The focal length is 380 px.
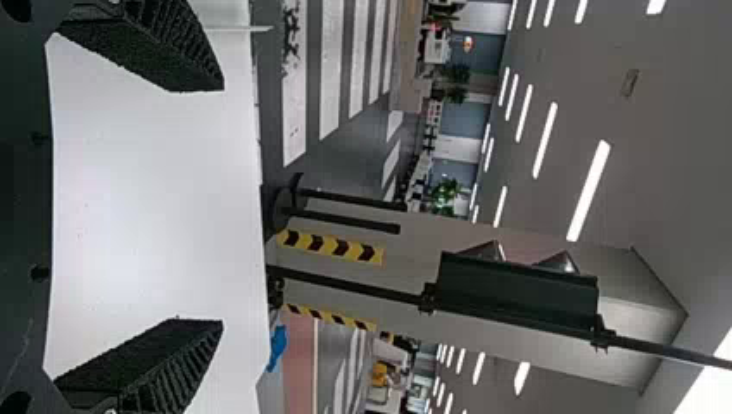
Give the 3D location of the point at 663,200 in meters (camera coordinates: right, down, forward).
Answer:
(2.150, -0.031, 2.679)

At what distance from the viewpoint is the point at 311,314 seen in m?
2.965

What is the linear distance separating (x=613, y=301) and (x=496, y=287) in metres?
1.127

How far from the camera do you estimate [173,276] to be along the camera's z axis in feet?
1.783

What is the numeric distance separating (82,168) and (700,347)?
9.608 ft

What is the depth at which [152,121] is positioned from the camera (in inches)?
18.07

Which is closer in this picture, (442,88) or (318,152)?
(318,152)

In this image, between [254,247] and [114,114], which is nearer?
[114,114]

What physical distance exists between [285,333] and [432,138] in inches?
499.34

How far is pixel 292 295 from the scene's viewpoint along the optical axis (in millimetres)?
2951

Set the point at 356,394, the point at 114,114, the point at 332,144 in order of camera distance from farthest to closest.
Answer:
the point at 356,394 → the point at 332,144 → the point at 114,114

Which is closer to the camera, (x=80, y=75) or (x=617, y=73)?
(x=80, y=75)

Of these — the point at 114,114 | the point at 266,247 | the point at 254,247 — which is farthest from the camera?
the point at 266,247

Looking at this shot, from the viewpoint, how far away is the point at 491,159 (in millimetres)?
11572

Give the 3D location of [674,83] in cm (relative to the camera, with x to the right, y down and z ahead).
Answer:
(232.4, -92.1, 279.9)

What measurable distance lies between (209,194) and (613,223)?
12.199ft

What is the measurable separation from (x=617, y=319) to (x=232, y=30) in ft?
8.951

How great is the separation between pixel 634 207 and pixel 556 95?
3463 mm

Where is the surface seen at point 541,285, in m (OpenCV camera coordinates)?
(0.805, 0.370, 1.714)

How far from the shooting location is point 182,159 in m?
0.522

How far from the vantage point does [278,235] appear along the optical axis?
276.0 cm

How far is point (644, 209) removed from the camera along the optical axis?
9.525 feet

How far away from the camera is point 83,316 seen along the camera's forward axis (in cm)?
40.8
